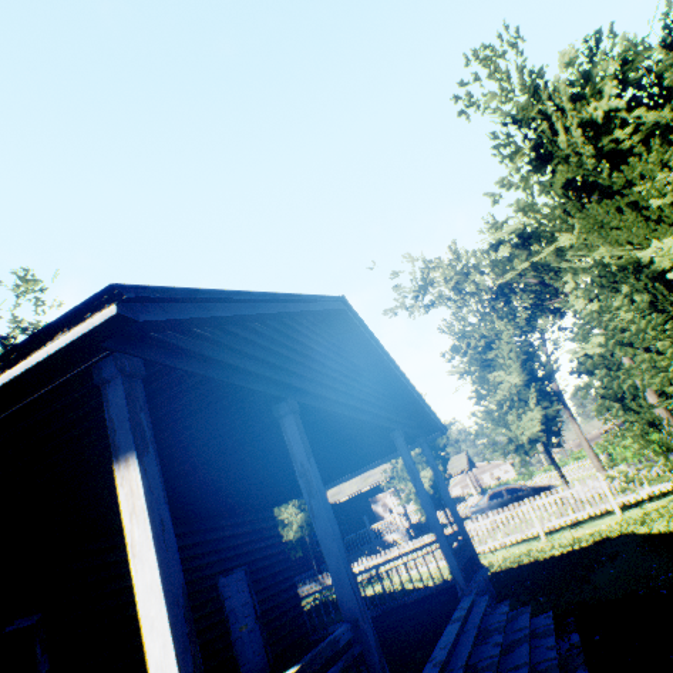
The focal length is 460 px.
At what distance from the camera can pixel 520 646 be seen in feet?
21.0

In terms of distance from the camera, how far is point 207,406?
15.8 ft

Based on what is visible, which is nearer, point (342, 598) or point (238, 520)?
point (342, 598)

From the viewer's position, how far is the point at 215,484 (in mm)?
8077

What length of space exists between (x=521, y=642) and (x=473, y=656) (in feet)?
2.90

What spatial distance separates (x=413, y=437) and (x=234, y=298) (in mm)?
8736

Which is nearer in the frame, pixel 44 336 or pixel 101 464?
pixel 44 336

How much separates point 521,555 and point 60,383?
1611 cm

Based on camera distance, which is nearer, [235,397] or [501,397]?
[235,397]

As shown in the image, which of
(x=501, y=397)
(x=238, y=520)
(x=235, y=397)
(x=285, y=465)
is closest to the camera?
(x=235, y=397)

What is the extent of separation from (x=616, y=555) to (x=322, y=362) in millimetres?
9438

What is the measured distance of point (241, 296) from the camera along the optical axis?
13.9ft

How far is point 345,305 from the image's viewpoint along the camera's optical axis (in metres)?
8.67

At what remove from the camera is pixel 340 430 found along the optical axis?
8.02 metres

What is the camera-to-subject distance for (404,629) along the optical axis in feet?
28.1

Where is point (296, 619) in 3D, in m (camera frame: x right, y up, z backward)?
(-1.02, -7.40, -11.98)

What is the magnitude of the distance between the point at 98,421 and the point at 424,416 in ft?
29.4

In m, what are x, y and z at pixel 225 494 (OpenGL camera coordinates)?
(-2.17, -3.13, -9.14)

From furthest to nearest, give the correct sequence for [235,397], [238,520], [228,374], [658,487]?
[658,487]
[238,520]
[235,397]
[228,374]

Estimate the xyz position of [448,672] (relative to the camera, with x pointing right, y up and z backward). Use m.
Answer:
(1.36, -4.04, -5.42)

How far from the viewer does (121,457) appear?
3.10m

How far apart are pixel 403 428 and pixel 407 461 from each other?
924mm

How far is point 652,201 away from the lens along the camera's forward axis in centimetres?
370
